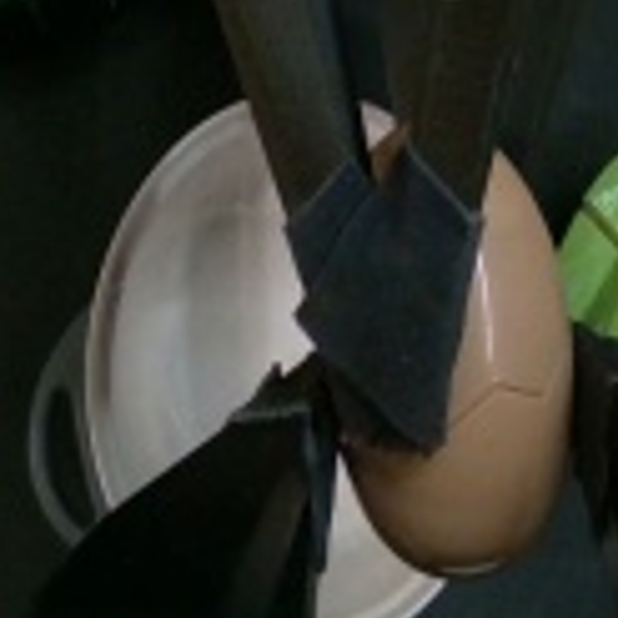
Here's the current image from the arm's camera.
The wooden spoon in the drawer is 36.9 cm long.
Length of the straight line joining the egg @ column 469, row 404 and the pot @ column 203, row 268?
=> 0.146 m
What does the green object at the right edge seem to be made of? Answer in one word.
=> Plastic
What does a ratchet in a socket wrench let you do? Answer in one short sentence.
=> It lets you keep turning a fastener one way without taking the wrench off after each stroke.
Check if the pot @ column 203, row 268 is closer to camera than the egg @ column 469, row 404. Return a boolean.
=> false
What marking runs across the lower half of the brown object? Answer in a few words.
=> A thin, angled dark line
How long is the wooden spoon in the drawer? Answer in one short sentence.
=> The wooden spoon is 36.9 cm long.
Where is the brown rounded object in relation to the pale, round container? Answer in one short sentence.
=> It is in front of the right side of the container, partly covering it.
